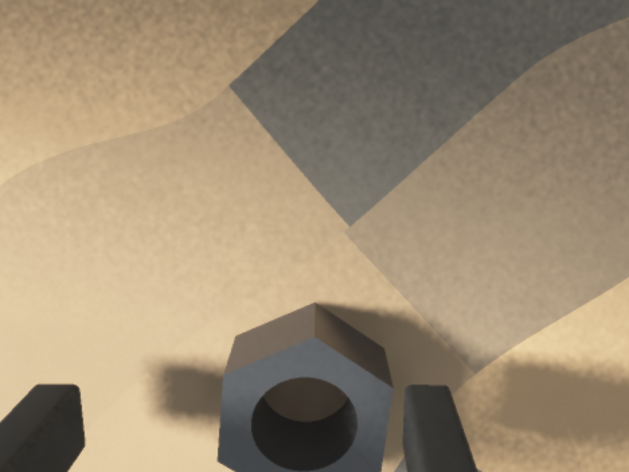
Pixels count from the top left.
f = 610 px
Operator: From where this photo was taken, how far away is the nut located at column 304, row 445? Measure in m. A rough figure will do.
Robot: 0.15
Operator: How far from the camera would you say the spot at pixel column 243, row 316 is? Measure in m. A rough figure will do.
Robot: 0.16
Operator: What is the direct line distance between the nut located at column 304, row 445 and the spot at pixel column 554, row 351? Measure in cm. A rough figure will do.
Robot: 7
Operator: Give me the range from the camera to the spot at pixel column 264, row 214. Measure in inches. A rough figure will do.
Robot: 6
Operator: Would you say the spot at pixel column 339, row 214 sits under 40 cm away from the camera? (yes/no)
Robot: yes
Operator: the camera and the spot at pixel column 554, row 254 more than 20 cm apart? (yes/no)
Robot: no
